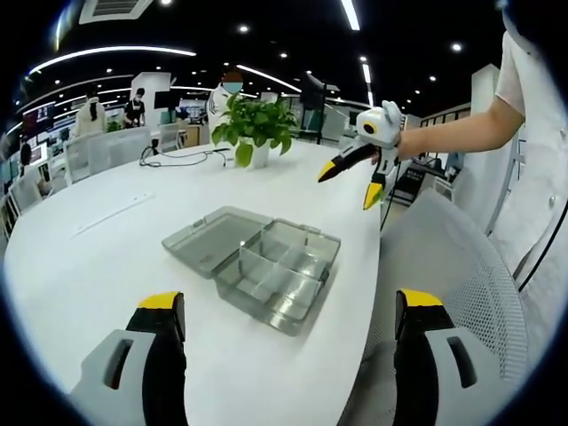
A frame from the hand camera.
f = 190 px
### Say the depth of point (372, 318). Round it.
Around 23 cm

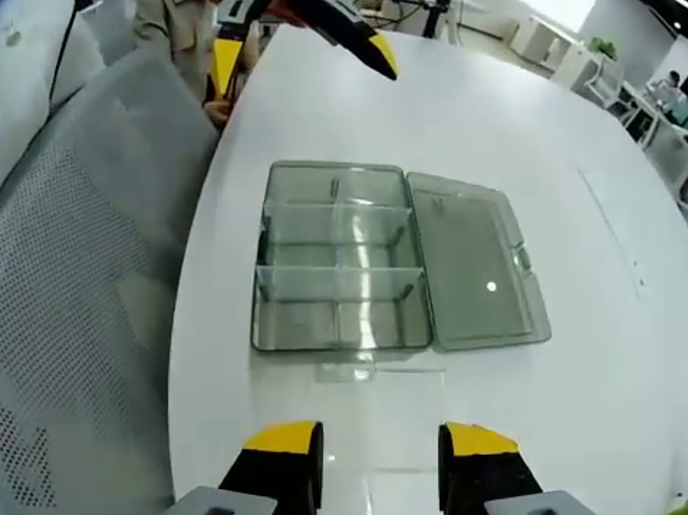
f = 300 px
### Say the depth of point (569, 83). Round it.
Around 235 cm

